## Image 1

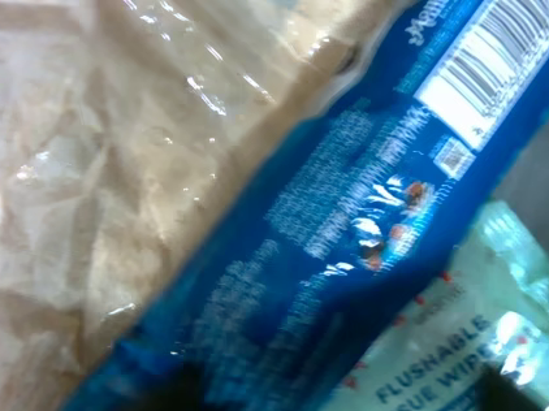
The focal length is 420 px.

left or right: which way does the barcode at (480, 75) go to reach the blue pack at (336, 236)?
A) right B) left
B
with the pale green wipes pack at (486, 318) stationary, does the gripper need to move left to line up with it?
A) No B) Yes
A
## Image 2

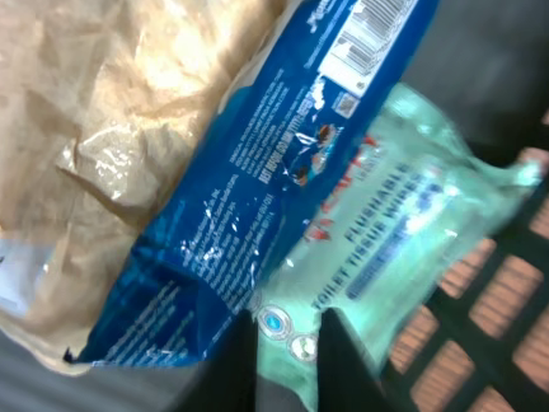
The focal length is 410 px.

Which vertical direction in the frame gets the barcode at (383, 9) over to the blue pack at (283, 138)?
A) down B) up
A
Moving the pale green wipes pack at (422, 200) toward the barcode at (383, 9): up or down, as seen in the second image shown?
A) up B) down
A
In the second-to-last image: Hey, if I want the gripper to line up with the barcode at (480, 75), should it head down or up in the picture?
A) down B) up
B
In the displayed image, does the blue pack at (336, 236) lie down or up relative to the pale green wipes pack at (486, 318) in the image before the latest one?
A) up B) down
A
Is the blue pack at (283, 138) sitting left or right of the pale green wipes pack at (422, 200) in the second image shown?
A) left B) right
A
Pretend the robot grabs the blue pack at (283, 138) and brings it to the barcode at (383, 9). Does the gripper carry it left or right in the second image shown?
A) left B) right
B
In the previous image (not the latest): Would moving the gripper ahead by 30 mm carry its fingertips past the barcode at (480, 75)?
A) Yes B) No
A
